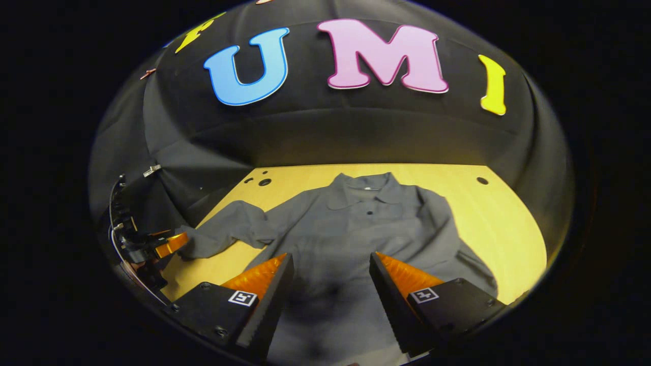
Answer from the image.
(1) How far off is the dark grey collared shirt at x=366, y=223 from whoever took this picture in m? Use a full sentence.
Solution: The depth of the dark grey collared shirt at x=366, y=223 is 0.363 m.
